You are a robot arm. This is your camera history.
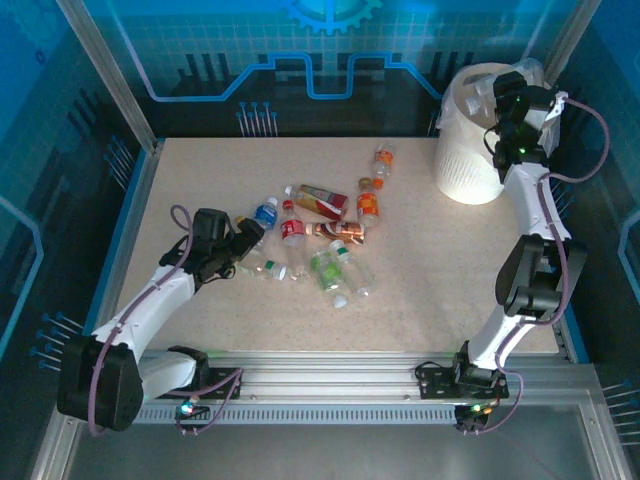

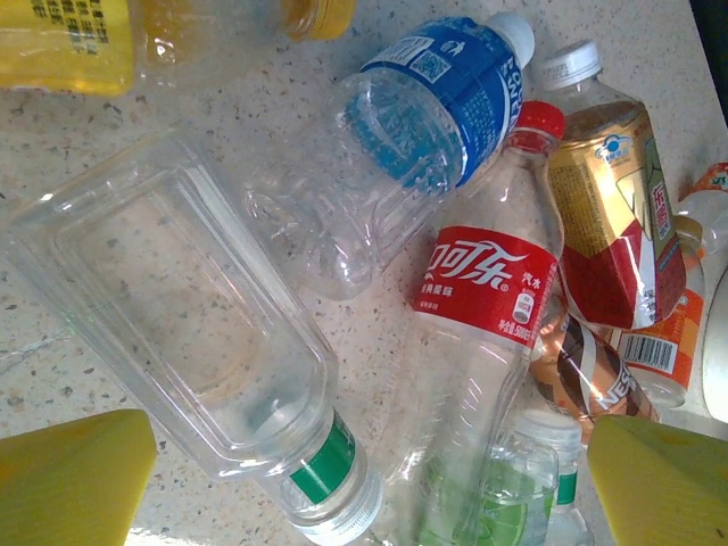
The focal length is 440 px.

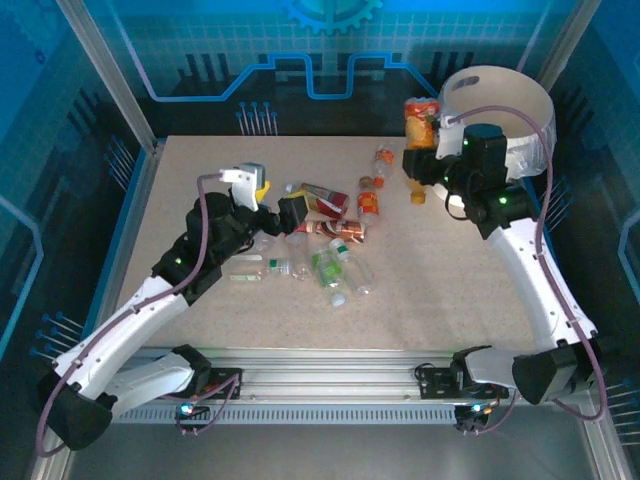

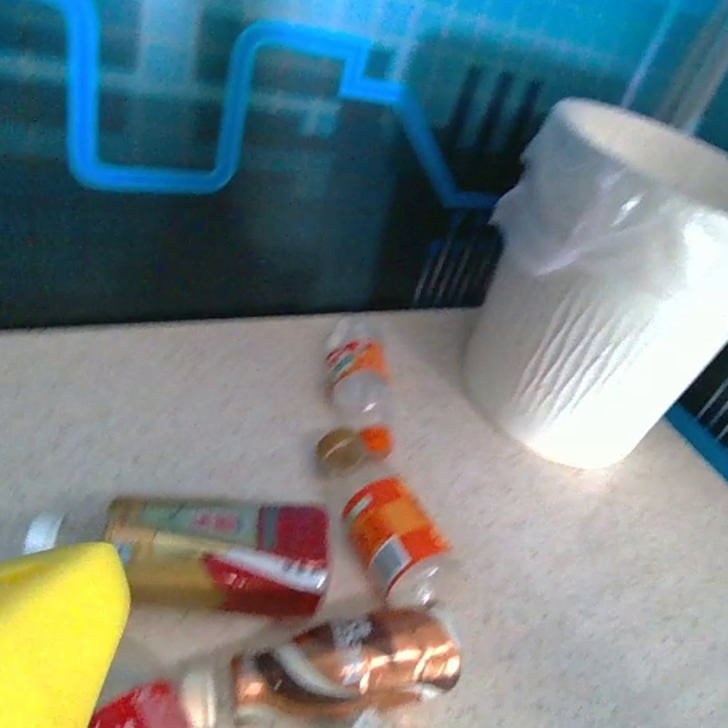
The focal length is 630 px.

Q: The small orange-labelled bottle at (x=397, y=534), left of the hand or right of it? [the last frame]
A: Left
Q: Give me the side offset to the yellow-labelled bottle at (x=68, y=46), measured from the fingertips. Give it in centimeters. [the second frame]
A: Left by 7.2 centimetres
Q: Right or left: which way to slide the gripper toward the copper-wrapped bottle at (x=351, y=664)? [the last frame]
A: Left
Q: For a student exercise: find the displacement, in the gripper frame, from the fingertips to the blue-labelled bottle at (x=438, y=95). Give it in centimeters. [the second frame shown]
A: Right by 2.4 centimetres / up by 5.7 centimetres / forward by 10.5 centimetres
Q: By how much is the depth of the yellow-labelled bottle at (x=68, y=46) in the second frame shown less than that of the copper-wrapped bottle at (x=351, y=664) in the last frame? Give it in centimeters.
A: 25.6 centimetres
